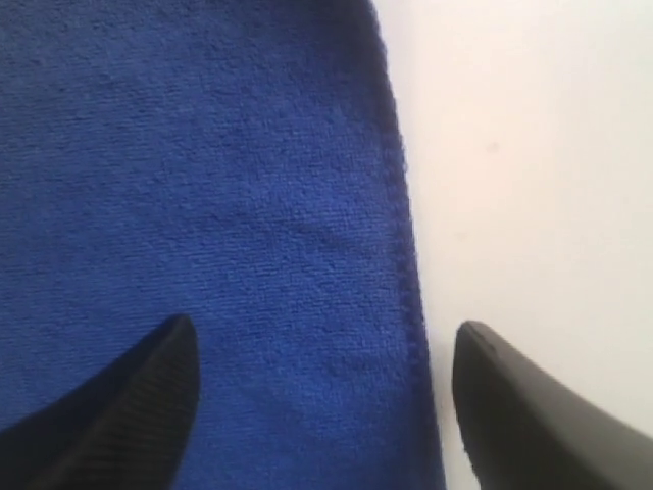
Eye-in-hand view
Question: Camera distance of the point at 286,252, in cm? Roughly is fine.
Answer: Around 13cm.

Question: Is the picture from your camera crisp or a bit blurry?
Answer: It is a bit blurry, with soft detail throughout.

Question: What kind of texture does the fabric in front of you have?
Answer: It has a fuzzy texture with fine, roughly horizontal ribbed lines.

Question: distance camera the towel near 203,153
Report lengths in cm. Roughly is fine.
Answer: About 13cm from the camera.

Question: How far from the camera would you say the point at 89,164 is, in cm? Roughly is fine.
Answer: It's roughly 13cm from the lens.

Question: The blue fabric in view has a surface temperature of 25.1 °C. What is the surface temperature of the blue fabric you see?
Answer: The blue fabric's surface temperature is 25.1 °C.

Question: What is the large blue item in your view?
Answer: A cloth, likely a towel

Question: What distance is the point at 558,452 from the camera at, in cm? Roughly is fine.
Answer: Maybe 7cm.

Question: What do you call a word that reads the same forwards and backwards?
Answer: A palindrome

